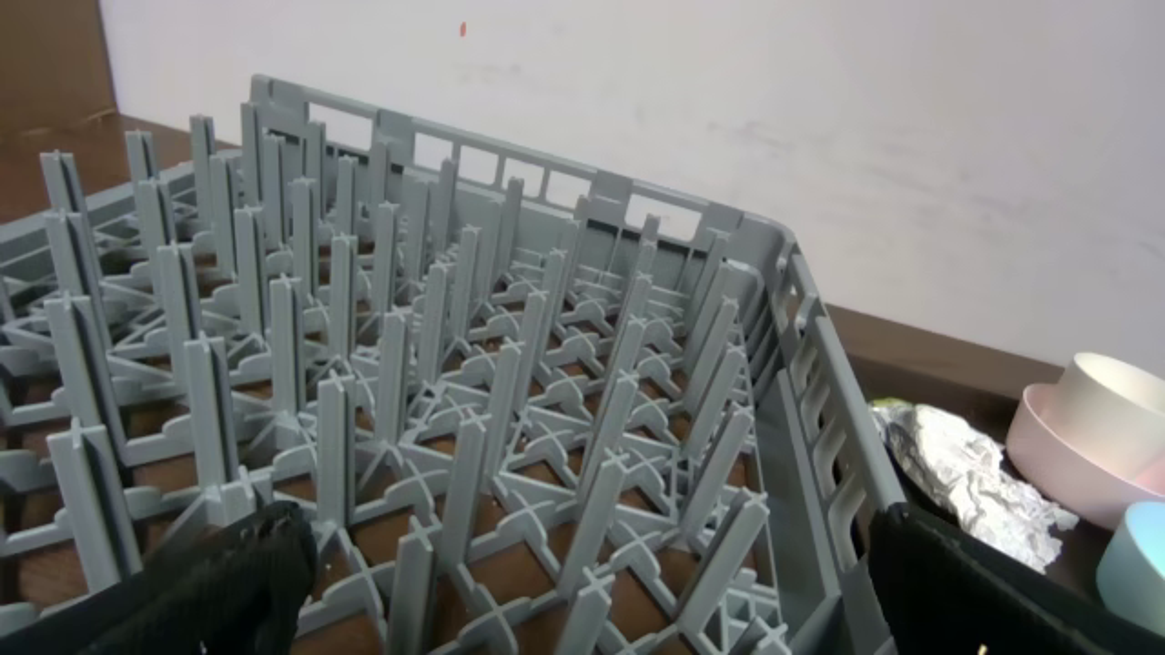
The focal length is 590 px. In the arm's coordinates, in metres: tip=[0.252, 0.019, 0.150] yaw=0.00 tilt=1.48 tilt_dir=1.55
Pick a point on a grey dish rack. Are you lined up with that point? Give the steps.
Grey dish rack: pixel (476, 344)
Spot straight below the gripper: below the picture
Offset right in the picture ≈ -0.041 m
Offset up in the picture ≈ 0.275 m
Picture right, in the arm's axes = (cos(yaw), sin(yaw)) = (cos(0.00), sin(0.00)) = (1.000, 0.000)
Picture up, in the arm's axes = (-sin(yaw), cos(yaw)) = (0.000, 1.000)
Move = offset right × picture right + offset up × picture up = -0.041 × (1.000, 0.000) + 0.275 × (0.000, 1.000) = (-0.041, 0.275) m
New position = tip + move = (0.252, 0.019) + (-0.041, 0.275) = (0.211, 0.294) m
Length of the move = √((-0.041)² + 0.275²) = 0.278 m
Lined up (within 0.02 m)? 0.278 ≥ 0.02, so no
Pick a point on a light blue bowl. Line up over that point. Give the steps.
Light blue bowl: pixel (1131, 572)
Spot straight below the gripper: below the picture
Offset right in the picture ≈ 0.330 m
Offset up in the picture ≈ 0.139 m
Picture right, in the arm's axes = (cos(yaw), sin(yaw)) = (cos(0.00), sin(0.00)) = (1.000, 0.000)
Picture up, in the arm's axes = (-sin(yaw), cos(yaw)) = (0.000, 1.000)
Move = offset right × picture right + offset up × picture up = 0.330 × (1.000, 0.000) + 0.139 × (0.000, 1.000) = (0.330, 0.139) m
New position = tip + move = (0.252, 0.019) + (0.330, 0.139) = (0.582, 0.158) m
Length of the move = √(0.330² + 0.139²) = 0.358 m
Lined up before the move (within 0.02 m)? 0.358 ≥ 0.02, so no
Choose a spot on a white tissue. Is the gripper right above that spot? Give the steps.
White tissue: pixel (949, 455)
Spot straight below the gripper: below the picture
Offset right in the picture ≈ 0.271 m
Offset up in the picture ≈ 0.218 m
Picture right, in the arm's axes = (cos(yaw), sin(yaw)) = (cos(0.00), sin(0.00)) = (1.000, 0.000)
Picture up, in the arm's axes = (-sin(yaw), cos(yaw)) = (0.000, 1.000)
Move = offset right × picture right + offset up × picture up = 0.271 × (1.000, 0.000) + 0.218 × (0.000, 1.000) = (0.271, 0.218) m
New position = tip + move = (0.252, 0.019) + (0.271, 0.218) = (0.523, 0.237) m
Length of the move = √(0.271² + 0.218²) = 0.348 m
Lined up (within 0.02 m)? 0.348 ≥ 0.02, so no
